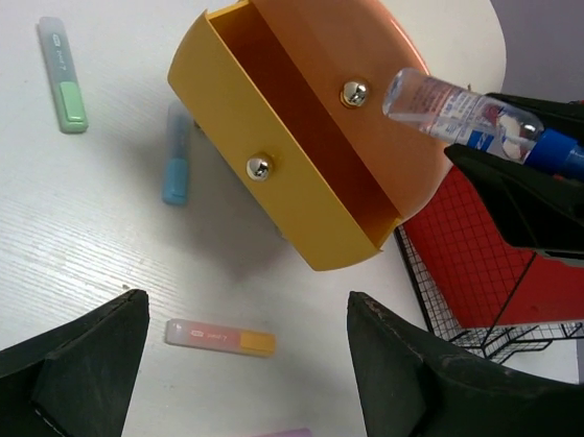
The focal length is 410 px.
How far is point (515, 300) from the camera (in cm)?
53.7
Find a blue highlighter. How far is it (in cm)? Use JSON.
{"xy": [179, 122], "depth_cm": 44.7}
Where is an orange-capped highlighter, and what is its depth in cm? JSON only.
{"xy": [183, 333], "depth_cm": 39.7}
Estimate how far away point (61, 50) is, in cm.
39.4
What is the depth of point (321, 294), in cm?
50.5
